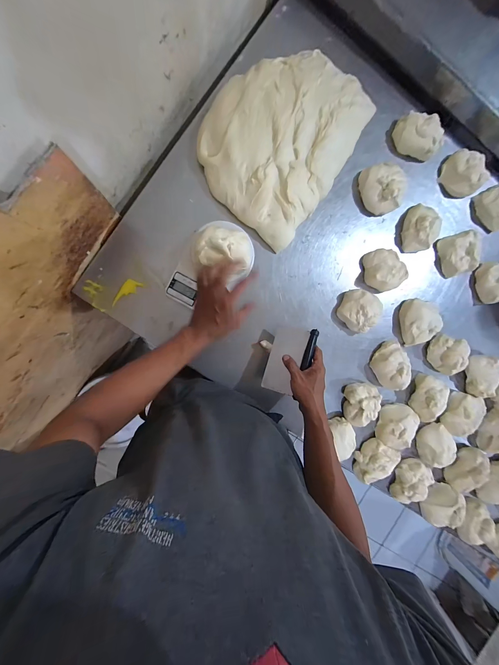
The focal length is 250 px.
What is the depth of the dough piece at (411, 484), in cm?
64.2
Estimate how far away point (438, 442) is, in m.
0.63
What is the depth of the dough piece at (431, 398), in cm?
64.4
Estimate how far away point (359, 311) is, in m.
0.58
